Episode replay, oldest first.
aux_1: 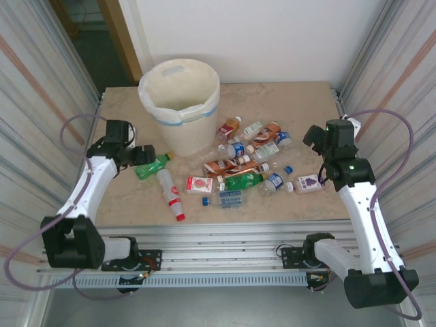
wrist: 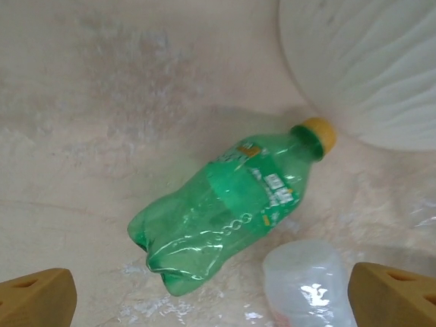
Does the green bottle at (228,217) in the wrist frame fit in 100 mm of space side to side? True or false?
True.
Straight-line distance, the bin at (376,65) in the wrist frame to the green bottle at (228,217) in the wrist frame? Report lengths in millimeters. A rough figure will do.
116
